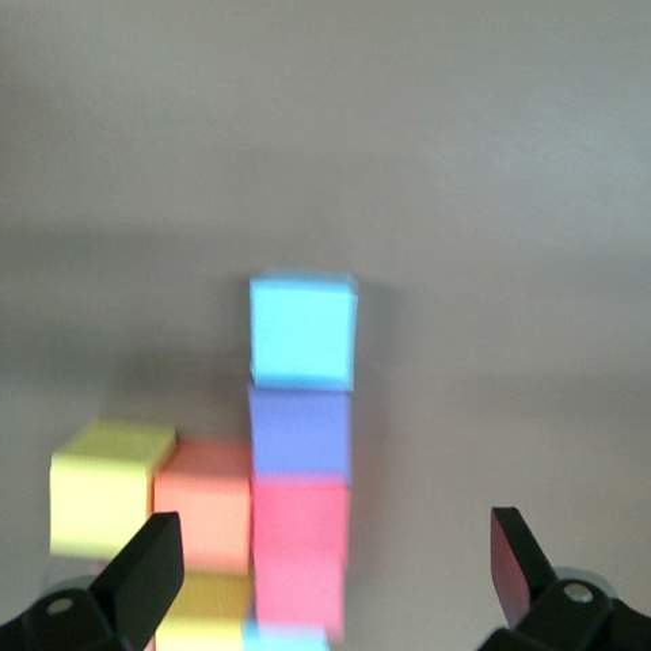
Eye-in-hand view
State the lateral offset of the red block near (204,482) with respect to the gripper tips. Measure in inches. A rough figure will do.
Left: 4 in.
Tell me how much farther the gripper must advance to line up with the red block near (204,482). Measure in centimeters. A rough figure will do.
17 cm.
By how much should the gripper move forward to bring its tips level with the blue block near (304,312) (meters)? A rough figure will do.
0.15 m.
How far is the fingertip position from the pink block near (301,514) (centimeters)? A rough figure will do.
19 cm.
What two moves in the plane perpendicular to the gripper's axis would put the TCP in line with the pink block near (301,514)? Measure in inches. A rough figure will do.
Left: 1 in; down: 3 in.
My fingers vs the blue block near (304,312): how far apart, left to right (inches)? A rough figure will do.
Left: 1 in.
